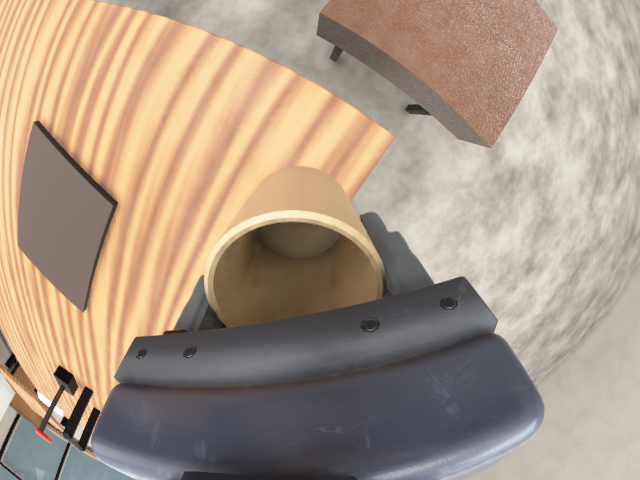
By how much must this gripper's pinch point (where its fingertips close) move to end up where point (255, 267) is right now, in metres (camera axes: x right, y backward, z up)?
(-0.028, -0.001, -0.015)

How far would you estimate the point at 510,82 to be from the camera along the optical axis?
417mm

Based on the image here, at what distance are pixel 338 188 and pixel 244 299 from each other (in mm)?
79

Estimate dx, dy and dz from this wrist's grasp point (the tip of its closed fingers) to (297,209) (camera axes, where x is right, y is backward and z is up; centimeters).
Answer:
(0.4, 6.8, 1.2)

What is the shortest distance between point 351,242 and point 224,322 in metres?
0.087

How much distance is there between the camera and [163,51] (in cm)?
20.3

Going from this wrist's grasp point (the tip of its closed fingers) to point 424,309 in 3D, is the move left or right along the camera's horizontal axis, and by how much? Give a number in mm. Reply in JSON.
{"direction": "right", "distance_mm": 38}

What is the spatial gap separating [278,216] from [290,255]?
108 mm

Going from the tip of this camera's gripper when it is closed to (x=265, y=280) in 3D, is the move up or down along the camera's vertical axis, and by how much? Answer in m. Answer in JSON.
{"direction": "down", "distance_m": 0.023}

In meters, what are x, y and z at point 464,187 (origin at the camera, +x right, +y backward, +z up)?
(0.682, -1.081, 0.248)

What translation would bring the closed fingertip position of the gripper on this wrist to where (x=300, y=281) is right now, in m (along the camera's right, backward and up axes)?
(-0.001, -0.012, -0.025)

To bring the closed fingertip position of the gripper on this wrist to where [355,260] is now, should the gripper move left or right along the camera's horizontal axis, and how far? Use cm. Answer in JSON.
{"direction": "right", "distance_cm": 3.2}

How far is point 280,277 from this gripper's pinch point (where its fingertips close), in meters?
0.029

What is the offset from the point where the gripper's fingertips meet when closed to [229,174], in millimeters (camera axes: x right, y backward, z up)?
(-92, -125, 78)

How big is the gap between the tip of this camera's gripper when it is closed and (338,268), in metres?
0.029

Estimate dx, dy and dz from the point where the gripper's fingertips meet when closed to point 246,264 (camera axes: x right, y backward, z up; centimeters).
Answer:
(-3.1, 0.8, -1.2)

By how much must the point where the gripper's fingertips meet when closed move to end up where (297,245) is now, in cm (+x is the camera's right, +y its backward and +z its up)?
(-0.4, -3.2, -0.2)

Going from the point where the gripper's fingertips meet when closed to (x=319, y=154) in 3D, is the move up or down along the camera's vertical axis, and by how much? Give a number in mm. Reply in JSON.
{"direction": "up", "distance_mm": 97}

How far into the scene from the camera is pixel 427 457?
0.029 meters

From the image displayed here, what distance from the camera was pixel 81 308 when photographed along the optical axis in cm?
35.5
